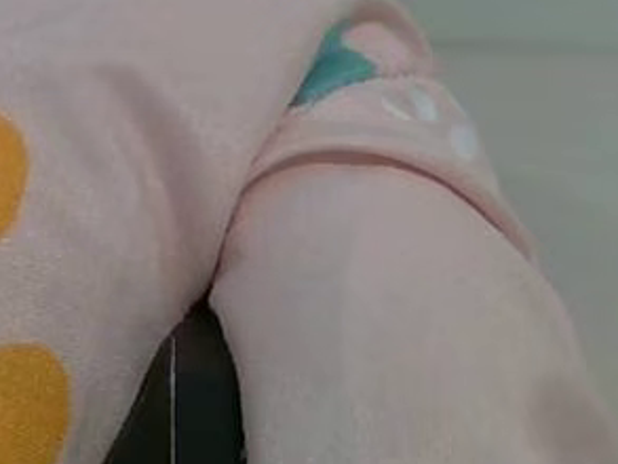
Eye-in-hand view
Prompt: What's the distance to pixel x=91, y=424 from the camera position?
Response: 3in.

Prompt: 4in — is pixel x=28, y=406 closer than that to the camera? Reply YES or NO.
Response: YES.

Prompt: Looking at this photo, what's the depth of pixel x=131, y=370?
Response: 3in.

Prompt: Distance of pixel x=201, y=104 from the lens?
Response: 4in.

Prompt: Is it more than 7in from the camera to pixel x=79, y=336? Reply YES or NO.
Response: NO.

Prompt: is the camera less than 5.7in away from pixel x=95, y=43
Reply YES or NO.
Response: YES.

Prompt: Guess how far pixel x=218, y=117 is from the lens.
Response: 4in.

